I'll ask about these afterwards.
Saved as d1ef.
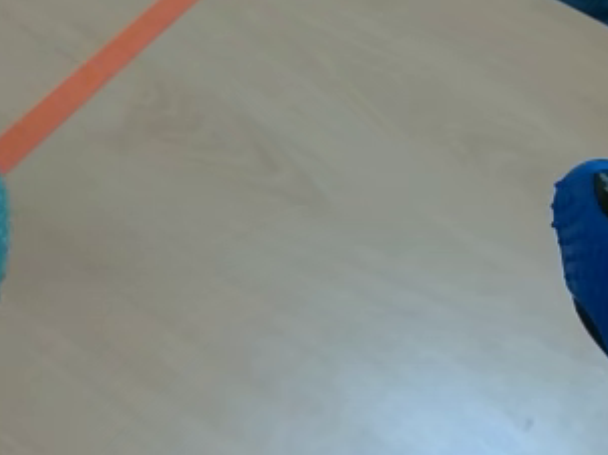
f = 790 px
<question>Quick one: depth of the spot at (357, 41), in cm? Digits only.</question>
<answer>55.3</answer>
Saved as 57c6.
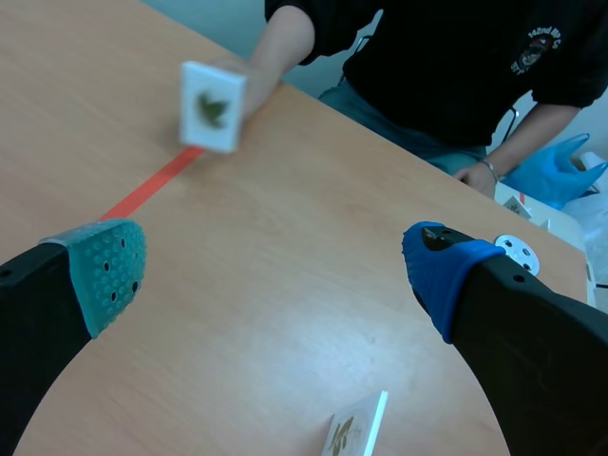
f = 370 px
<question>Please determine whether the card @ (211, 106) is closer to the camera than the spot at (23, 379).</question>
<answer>nope</answer>
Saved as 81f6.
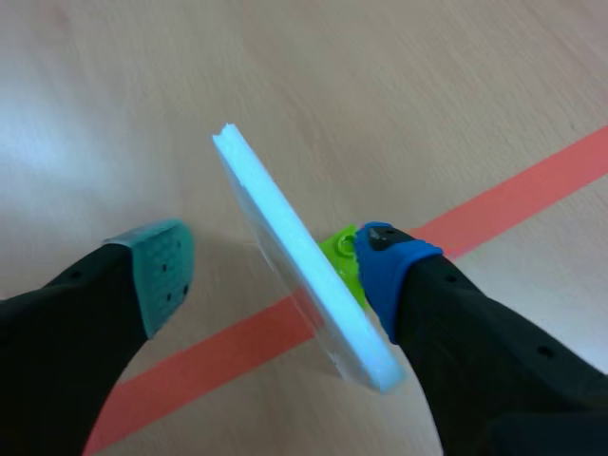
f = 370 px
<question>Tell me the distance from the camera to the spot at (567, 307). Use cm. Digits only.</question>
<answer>17.1</answer>
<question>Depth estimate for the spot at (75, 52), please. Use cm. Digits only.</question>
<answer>22.3</answer>
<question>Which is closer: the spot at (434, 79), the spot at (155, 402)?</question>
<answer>spot at (155, 402)</answer>
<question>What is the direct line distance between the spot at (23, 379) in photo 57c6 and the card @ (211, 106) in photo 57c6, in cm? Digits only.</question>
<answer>38.4</answer>
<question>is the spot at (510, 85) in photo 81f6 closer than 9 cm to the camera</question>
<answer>nope</answer>
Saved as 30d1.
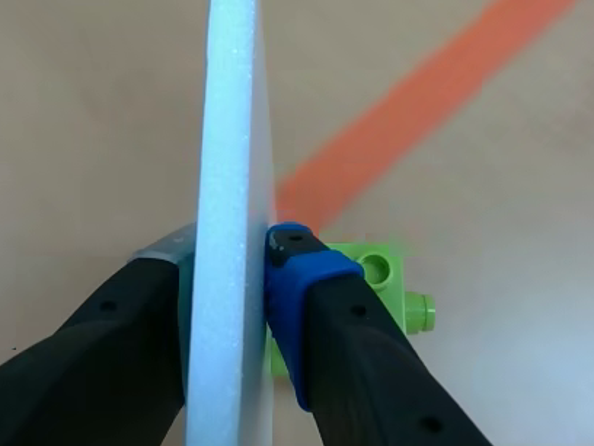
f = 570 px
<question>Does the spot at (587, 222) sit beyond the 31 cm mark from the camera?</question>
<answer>nope</answer>
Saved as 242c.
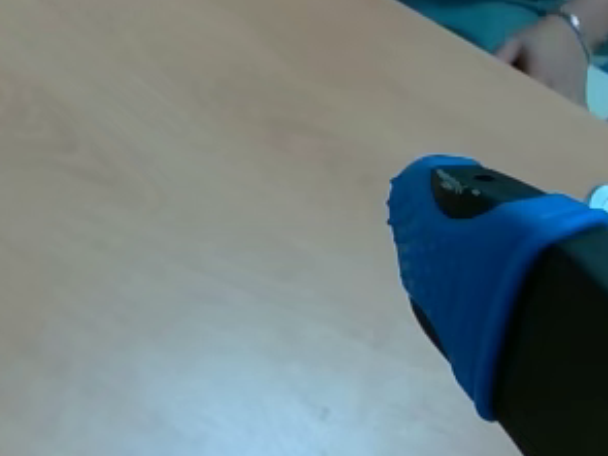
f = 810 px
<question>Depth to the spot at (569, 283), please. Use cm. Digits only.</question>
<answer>9.1</answer>
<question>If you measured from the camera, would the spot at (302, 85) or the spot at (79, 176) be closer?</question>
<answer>spot at (79, 176)</answer>
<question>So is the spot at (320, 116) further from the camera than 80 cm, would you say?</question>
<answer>nope</answer>
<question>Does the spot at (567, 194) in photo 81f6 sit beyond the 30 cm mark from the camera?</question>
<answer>nope</answer>
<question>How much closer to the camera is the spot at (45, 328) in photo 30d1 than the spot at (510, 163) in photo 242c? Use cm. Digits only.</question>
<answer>42.9</answer>
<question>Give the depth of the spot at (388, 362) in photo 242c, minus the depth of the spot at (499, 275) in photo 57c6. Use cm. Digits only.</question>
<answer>38.4</answer>
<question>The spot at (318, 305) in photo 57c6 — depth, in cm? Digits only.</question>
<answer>42.2</answer>
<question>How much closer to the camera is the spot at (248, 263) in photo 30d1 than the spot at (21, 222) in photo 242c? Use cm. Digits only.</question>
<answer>32.2</answer>
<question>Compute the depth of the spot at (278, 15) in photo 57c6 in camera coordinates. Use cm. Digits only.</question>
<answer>57.3</answer>
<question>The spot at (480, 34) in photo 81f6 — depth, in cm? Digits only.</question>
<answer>22.4</answer>
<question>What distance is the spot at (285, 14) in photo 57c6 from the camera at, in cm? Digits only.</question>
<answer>57.2</answer>
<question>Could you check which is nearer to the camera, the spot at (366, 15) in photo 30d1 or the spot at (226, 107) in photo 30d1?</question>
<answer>spot at (226, 107) in photo 30d1</answer>
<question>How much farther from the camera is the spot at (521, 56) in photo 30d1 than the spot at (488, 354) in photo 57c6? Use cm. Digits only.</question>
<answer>13.7</answer>
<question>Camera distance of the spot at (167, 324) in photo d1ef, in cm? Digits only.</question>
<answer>40.7</answer>
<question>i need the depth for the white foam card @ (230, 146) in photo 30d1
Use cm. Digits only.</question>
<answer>9.2</answer>
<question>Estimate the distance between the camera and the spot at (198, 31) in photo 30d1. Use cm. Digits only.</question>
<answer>22.4</answer>
